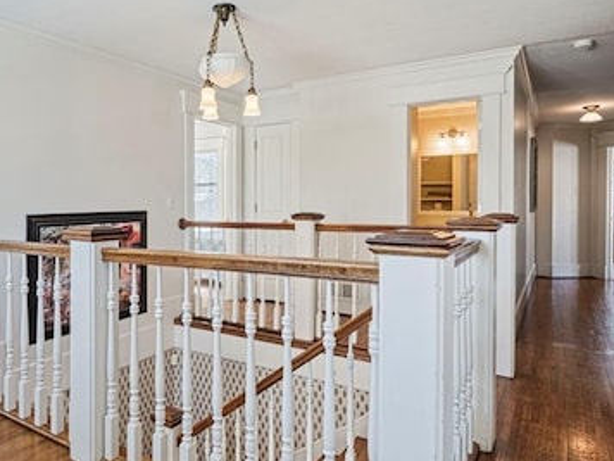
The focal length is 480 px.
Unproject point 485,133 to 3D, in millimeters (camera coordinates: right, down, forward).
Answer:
(1404, -801, 4247)

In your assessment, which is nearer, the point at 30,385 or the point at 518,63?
the point at 30,385

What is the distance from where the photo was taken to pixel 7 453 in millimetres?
1985

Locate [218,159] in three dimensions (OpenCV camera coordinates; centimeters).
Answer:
(-114, -89, 594)

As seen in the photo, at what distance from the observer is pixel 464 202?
21.8 feet

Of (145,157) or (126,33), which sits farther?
(145,157)

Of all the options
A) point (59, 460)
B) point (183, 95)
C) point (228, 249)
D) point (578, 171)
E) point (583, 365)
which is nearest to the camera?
point (59, 460)

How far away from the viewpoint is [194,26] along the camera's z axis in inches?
127

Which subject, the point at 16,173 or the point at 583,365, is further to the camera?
the point at 583,365

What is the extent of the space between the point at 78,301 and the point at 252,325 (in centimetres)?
84

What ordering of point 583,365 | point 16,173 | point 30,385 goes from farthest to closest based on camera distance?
point 583,365
point 16,173
point 30,385

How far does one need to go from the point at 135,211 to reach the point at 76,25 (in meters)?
1.60

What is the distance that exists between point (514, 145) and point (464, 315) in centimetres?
286

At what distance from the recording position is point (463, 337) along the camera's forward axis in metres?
1.85

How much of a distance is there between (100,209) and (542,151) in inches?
276

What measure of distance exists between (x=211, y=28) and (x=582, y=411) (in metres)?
3.15

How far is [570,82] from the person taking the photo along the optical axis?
5522 mm

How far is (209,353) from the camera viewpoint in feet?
14.1

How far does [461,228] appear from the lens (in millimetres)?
2160

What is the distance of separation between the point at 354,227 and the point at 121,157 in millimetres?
2036

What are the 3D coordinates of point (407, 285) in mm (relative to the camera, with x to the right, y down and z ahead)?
(244, 138, 1318)

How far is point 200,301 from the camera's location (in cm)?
489

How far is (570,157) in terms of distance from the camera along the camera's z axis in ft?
27.2
